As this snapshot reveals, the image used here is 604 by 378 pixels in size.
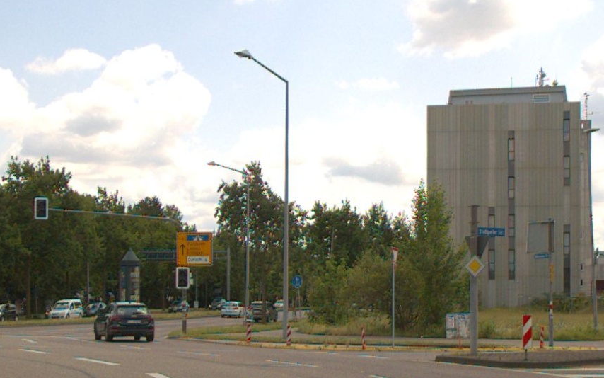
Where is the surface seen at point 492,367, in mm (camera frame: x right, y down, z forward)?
(4094, 3646, 24229)

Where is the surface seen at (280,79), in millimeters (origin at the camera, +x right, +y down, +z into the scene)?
(-809, -3980, 44137)

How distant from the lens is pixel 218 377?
19.6 m

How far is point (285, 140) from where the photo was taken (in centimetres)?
4419

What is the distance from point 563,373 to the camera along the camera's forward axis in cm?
2283

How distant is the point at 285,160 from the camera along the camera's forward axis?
44040 millimetres

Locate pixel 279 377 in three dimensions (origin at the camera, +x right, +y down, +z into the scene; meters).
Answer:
(-0.40, 3.17, 20.08)

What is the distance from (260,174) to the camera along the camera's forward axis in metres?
79.1

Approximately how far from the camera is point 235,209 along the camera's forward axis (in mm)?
77259

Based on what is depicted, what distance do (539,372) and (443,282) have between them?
86.3 feet

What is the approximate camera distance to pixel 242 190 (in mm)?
78959

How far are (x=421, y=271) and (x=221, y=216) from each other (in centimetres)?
3074

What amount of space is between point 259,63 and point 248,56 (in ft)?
1.92

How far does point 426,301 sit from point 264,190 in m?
30.8

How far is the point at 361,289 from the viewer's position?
5120cm

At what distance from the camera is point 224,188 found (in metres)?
76.9
